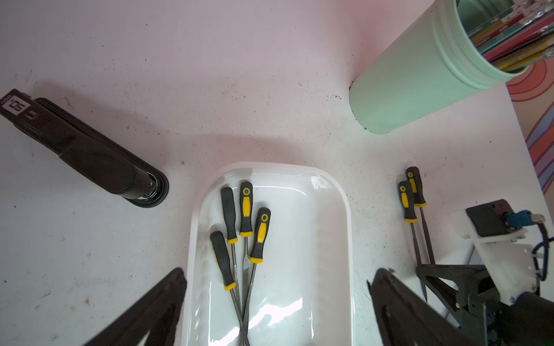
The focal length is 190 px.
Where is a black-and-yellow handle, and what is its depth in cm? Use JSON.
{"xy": [264, 213], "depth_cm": 24.2}
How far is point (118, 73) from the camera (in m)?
0.23
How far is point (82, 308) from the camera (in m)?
0.19
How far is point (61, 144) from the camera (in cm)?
16.7
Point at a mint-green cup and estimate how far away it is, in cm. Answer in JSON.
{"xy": [431, 69], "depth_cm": 20.0}
